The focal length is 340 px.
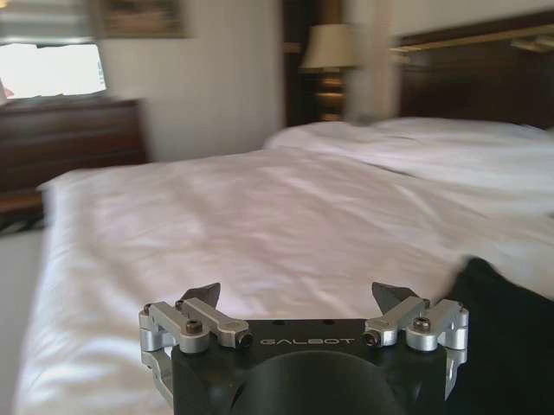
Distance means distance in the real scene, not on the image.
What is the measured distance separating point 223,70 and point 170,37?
1.904 feet

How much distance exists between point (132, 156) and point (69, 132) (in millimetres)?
472

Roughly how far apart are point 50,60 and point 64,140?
0.717m

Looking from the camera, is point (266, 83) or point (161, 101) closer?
point (161, 101)

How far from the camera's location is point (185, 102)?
3324 millimetres

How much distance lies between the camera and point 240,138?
12.305 feet

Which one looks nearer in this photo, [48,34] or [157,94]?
[48,34]

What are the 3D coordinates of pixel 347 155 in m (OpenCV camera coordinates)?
(0.293, -0.242, 1.457)

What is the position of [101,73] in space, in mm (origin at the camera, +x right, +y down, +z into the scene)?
(-1508, -1177, 2886)

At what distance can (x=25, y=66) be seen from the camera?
2.675 meters

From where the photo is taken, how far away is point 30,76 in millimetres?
2712

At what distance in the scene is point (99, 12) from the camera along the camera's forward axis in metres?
2.773

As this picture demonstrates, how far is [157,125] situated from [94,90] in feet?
1.941

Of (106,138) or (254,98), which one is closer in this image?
(106,138)

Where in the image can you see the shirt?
(512, 336)

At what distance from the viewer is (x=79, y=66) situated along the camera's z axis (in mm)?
2799

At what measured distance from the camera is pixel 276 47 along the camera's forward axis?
142.31 inches

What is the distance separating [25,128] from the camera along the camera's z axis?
2.429 meters
